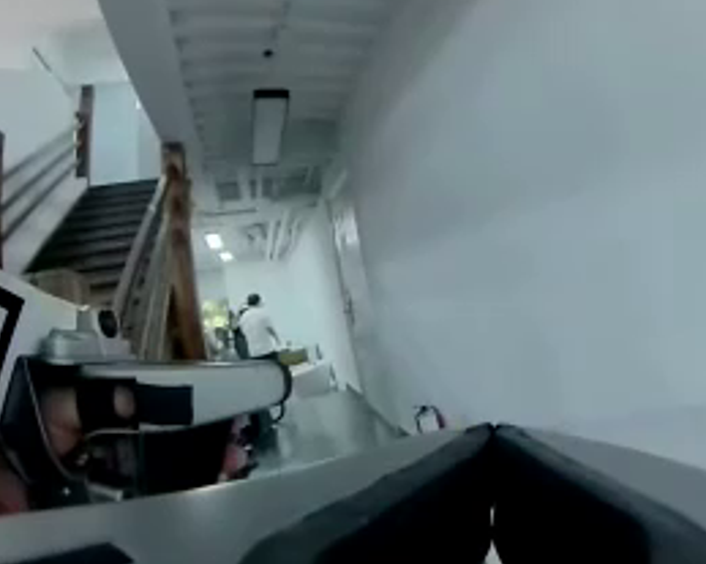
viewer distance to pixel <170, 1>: 1.74 m
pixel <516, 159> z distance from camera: 1.14 m
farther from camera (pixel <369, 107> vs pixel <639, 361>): pixel <369, 107>
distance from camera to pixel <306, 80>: 2.68 m
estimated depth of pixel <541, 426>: 1.26 m
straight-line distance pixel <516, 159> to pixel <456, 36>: 0.62 m
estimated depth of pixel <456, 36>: 1.36 m
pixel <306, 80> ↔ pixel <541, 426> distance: 2.52 m
